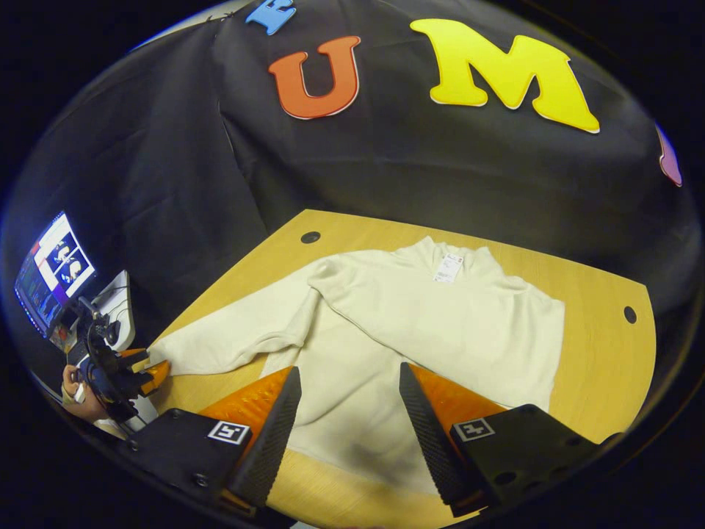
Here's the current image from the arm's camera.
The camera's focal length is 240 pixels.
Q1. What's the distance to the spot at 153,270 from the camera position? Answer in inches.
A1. Roughly 31.1 in from the viewpoint.

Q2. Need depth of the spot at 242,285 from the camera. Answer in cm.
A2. 52.2 cm.

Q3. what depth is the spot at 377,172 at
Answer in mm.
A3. The camera is 563 mm from the spot at 377,172.

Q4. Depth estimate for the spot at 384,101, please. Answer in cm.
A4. About 41.1 cm.

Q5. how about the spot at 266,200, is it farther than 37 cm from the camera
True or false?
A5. true

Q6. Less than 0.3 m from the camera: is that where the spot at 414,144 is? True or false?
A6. false

